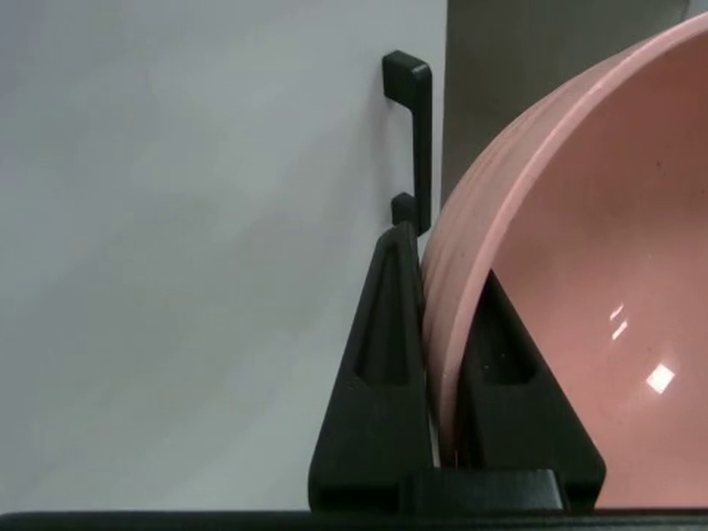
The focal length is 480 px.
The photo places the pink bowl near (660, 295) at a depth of 157 mm.
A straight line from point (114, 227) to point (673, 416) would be 204 mm long.
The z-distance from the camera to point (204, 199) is 196 mm.
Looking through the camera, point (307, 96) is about 202 mm away.
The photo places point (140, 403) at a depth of 226 mm.
